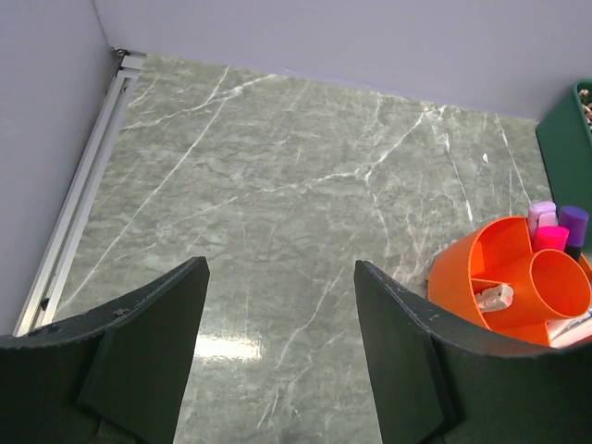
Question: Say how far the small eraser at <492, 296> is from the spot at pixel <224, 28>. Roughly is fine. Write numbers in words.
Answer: four hundred fifty-four millimetres

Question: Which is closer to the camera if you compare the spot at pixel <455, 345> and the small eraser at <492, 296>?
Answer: the spot at pixel <455, 345>

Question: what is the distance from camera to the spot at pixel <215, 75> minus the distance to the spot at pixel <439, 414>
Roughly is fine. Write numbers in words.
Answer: four hundred forty-four millimetres

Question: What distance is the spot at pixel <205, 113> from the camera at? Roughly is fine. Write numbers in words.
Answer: four hundred eighty millimetres

